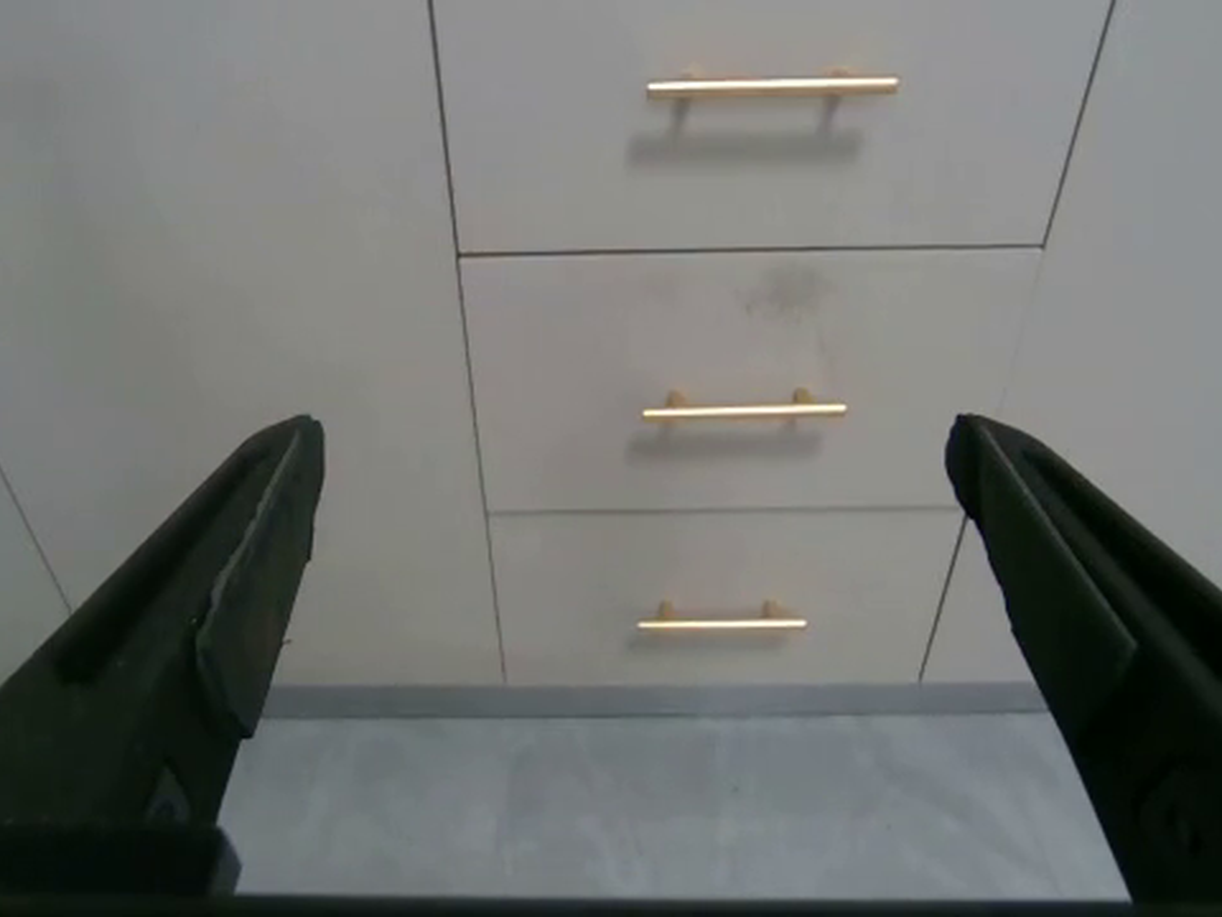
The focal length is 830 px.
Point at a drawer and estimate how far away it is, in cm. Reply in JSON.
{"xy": [596, 169], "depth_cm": 52.4}
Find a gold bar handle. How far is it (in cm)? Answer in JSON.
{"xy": [675, 411], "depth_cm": 61.7}
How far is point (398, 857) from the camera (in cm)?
76.0
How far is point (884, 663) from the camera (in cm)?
79.1
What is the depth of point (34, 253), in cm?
56.2
